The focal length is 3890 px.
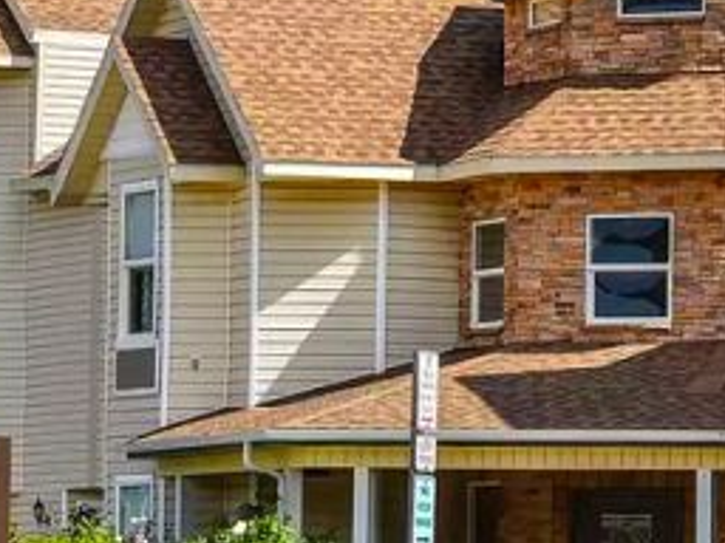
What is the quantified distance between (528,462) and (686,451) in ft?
5.94

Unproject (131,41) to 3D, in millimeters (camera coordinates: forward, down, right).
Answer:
(45064, -2662, -2659)

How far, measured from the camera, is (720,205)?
42.1 metres

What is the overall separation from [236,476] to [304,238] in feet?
9.64

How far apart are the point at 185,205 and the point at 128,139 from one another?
1327 mm

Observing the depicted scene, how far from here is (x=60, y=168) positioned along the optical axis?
153 ft

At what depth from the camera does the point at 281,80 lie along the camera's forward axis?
43.6 m

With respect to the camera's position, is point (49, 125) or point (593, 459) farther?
point (49, 125)

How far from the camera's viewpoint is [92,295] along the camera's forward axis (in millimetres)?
46954

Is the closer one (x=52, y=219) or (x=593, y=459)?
(x=593, y=459)

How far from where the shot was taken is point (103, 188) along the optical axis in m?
46.5

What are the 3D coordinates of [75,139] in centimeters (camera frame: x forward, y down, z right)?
(4595, -155, -337)

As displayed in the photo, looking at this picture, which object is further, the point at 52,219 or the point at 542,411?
the point at 52,219

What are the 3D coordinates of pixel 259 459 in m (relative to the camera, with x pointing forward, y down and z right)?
(40.73, 1.96, -1.08)

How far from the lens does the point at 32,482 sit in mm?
48351

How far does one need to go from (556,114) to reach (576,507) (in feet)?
14.3

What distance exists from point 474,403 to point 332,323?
3668 mm

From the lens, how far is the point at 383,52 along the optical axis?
44742mm

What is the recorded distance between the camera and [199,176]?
142 ft

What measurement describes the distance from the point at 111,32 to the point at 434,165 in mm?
5681

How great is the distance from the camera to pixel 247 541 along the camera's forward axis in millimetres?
40397
